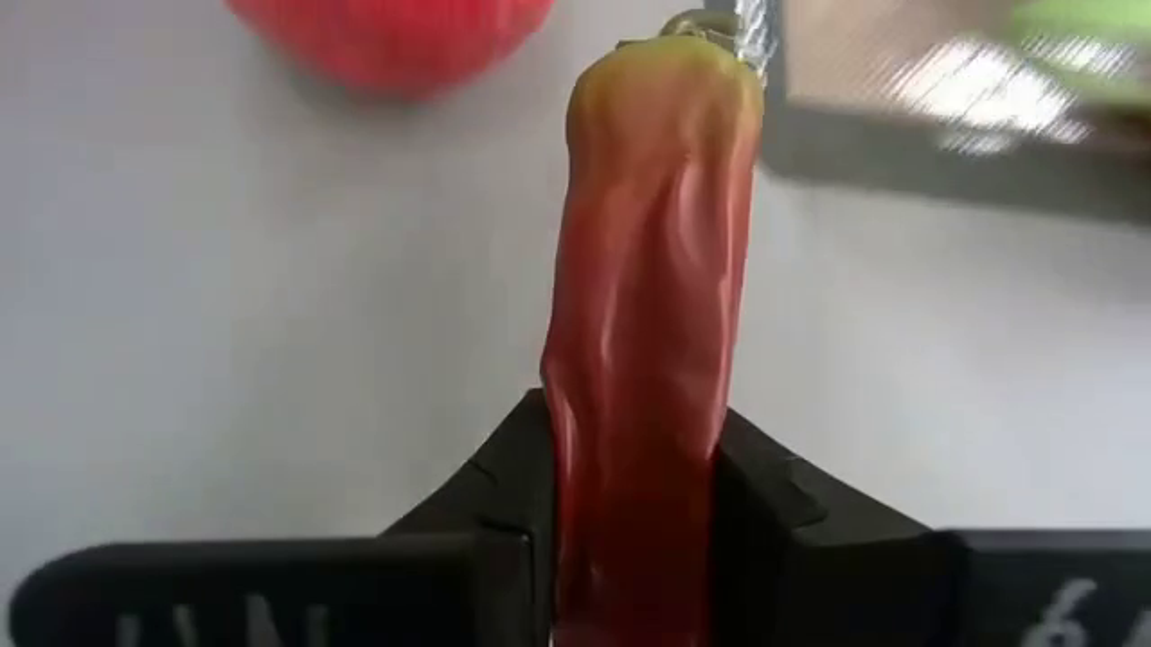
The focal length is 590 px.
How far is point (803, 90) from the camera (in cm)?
17.5
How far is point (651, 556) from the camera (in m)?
0.079
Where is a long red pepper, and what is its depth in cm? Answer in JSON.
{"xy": [641, 308], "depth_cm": 8.1}
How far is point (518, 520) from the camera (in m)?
0.062
